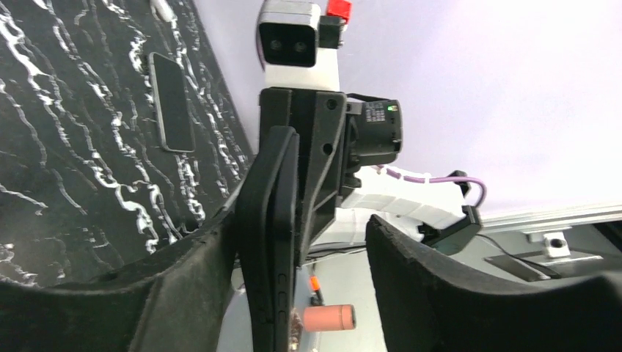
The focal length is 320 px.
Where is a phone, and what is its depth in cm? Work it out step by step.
Position in the image: (175, 133)
Edges: (163, 56), (179, 152)
Span in pixels = sqrt((179 - 163)**2 + (152 - 56)**2) = 97 px
True span ~ 15.1 cm
Distance = focal length * true span / span in pixels = 320 * 15.1 / 97 = 49.8 cm
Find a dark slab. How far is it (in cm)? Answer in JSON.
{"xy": [104, 197], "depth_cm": 34.8}
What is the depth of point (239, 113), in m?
0.74
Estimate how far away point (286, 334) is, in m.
0.16
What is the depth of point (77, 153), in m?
0.33
